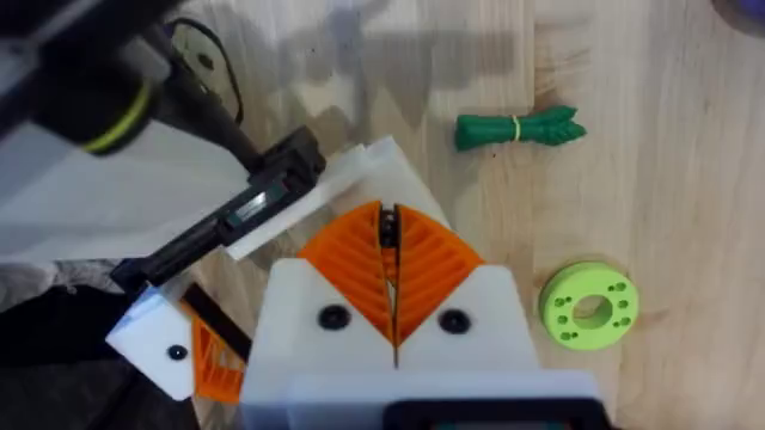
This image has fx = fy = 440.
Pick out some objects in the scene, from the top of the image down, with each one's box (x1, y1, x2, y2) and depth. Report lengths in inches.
1. green toy asparagus bundle: [455, 105, 587, 152]; 13.6 in
2. lime green plastic disc: [539, 262, 638, 350]; 16.1 in

